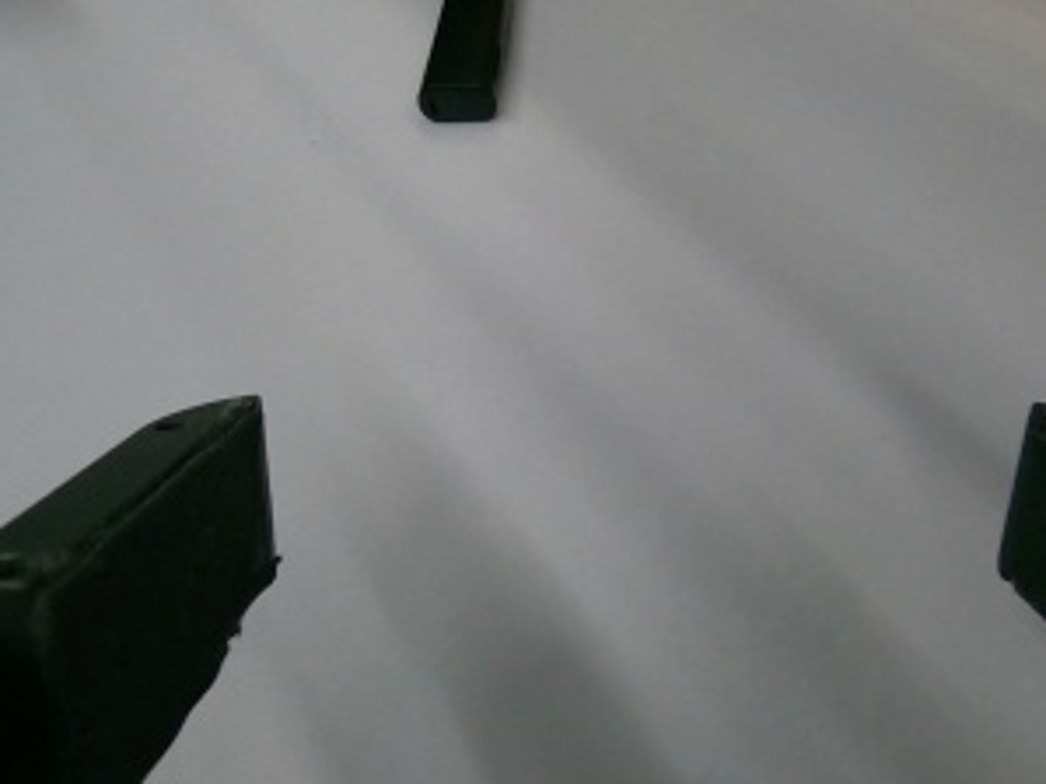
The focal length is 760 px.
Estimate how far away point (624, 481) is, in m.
0.134
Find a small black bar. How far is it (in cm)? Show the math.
Location: (460, 85)
Opposite edges: (440, 28), (506, 38)
Span in the image = sqrt((506 - 440)**2 + (38 - 28)**2) = 67 px
Actual span ~ 1.7 cm
Depth = focal length * actual span / span in the image = 760 * 1.7 / 67 = 19.3 cm
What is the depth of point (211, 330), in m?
0.159
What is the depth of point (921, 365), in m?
0.140
